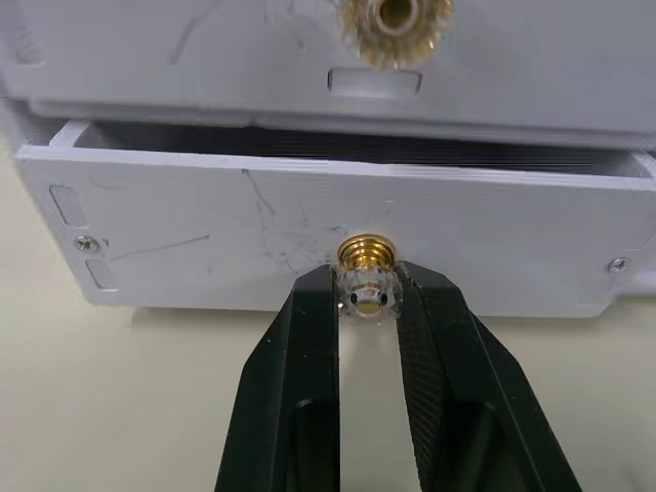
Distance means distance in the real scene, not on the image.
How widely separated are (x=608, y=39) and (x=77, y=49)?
3.87 inches

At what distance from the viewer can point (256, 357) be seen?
67 mm

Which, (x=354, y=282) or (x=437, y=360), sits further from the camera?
(x=354, y=282)

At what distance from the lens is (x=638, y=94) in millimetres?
80

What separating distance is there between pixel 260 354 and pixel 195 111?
0.161ft

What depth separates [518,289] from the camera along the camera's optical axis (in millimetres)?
102

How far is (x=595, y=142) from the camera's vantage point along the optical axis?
8.5 cm

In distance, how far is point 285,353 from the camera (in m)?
0.064

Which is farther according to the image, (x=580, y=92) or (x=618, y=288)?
(x=618, y=288)

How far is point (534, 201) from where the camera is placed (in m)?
0.085

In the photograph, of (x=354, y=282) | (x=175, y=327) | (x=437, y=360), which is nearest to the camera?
(x=437, y=360)

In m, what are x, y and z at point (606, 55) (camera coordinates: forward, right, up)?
(0.076, 0.053, 0.035)

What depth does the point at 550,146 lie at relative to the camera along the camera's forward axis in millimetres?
85

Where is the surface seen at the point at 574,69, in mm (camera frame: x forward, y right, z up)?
(76, 48, 33)

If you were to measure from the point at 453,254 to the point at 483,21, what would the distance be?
48 millimetres

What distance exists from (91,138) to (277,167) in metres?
0.042

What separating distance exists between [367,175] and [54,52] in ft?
0.207

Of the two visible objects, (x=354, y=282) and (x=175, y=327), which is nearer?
(x=354, y=282)

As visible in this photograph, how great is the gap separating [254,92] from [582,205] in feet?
0.238

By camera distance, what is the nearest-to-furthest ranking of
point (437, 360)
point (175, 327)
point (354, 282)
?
point (437, 360), point (354, 282), point (175, 327)

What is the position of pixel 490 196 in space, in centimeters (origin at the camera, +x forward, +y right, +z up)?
(8.4, 3.5, 1.0)

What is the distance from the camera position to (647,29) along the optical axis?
2.87 inches

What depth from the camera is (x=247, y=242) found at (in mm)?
93
